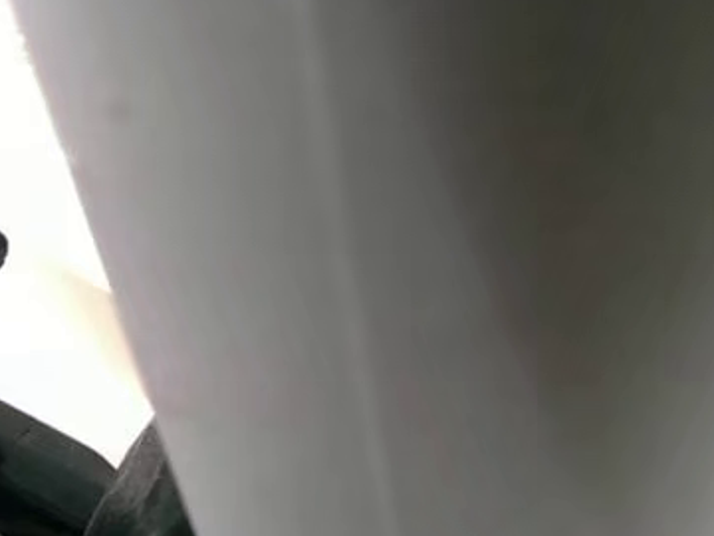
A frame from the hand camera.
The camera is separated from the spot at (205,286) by 5.0 cm.
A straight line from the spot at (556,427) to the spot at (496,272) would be 1.2 cm long.
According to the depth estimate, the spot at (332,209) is 4.4 cm from the camera.
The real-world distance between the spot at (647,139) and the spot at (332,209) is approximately 1.7 cm.
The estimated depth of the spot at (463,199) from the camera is 4.3 cm.
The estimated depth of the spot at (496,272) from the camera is 4.5 cm.
